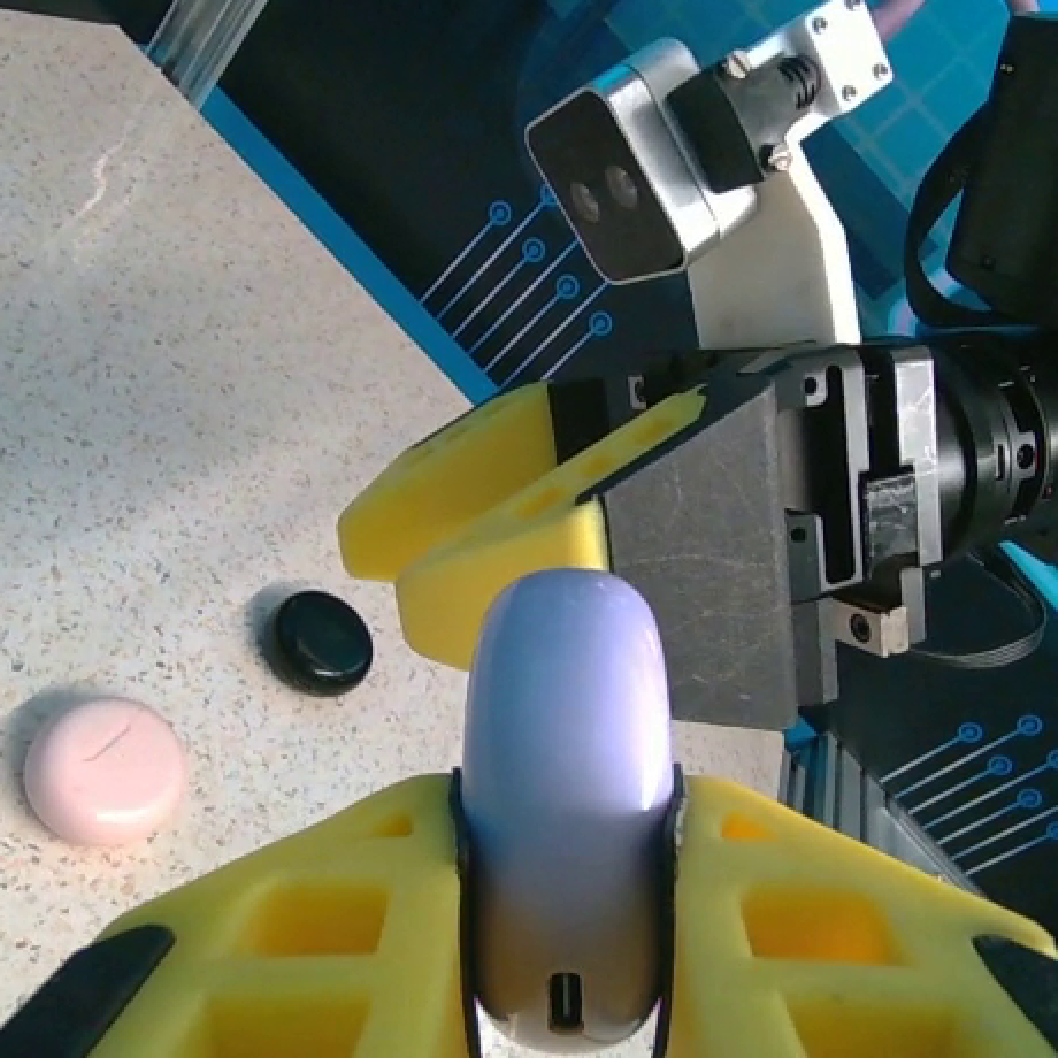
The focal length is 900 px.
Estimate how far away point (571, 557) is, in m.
0.138
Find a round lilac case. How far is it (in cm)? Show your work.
Position in the image: (560, 714)
Opposite edges: (464, 801), (673, 809)
Span in the image = √((673 - 464)² + (809 - 801)²) = 209 px
Real span ≈ 1.8 cm
Distance = focal length · real span / span in the image = 900 · 1.8 / 209 = 7.8 cm
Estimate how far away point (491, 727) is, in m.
0.078
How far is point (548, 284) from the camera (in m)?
0.669
